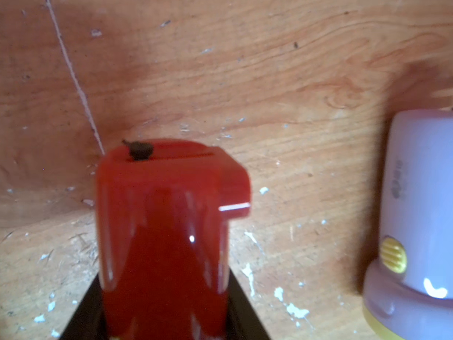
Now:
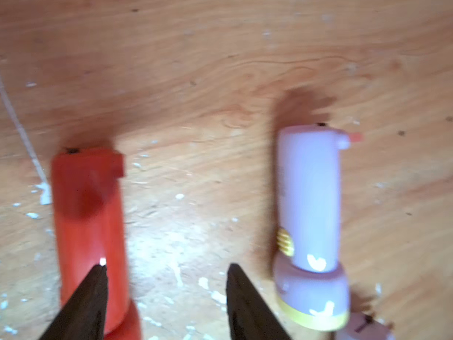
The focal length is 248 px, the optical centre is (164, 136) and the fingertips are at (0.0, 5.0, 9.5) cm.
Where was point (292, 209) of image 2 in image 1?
[410, 216]
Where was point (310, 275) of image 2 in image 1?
[425, 299]
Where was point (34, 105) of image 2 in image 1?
[99, 62]
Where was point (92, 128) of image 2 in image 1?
[167, 97]
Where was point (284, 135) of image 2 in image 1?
[407, 121]
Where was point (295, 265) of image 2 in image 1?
[403, 284]
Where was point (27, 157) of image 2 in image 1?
[87, 129]
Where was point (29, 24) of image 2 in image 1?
out of view
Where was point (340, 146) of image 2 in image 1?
out of view
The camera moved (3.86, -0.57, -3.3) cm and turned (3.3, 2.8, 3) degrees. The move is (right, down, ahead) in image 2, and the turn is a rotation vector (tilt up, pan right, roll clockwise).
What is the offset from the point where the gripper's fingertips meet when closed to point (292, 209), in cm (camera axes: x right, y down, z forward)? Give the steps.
Same point in image 1: (410, 216)
Lens distortion: small
Without the rotation = (410, 216) rotated by (-3.3, -2.8, -3) degrees = (395, 216)
Disparity in x = 395 − 292 = 103 px
Pixels from centre = 395 − 164 = 231 px
Depth = (focal length × move right − pixels from centre × move ahead) / disparity = (248 × 3.86 − 231 × (-3.3)) / 103 = (957.28 − (-762.3)) / 103 = 1719.58 / 103 = 16.7 cm
Right of the camera ≈ 8.7 cm
Down from the camera ≈ 4.7 cm
Offset = (right, down, depth) − fingertips = (8.7, 4.7, 16.7) − (0.0, 5.0, 9.5) = (8.7, -0.3, 7.2) cm
Between the fingers? no
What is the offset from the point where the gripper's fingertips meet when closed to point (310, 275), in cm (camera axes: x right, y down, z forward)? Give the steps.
Same point in image 1: (425, 299)
Lens distortion: small
Without the rotation = (425, 299) rotated by (-3.3, -2.8, -3) degrees = (418, 298)
Disparity in x = 418 − 310 = 108 px
Pixels from centre = 418 − 164 = 254 px
Depth = (focal length × move right − pixels from centre × move ahead) / disparity = (248 × 3.86 − 254 × (-3.3)) / 108 = (957.28 − (-838.2)) / 108 = 1795.48 / 108 = 16.6 cm
Right of the camera ≈ 9.8 cm
Down from the camera ≈ 8.7 cm
Offset = (right, down, depth) − fingertips = (9.8, 8.7, 16.6) − (0.0, 5.0, 9.5) = (9.8, 3.7, 7.1) cm
Between the fingers? no
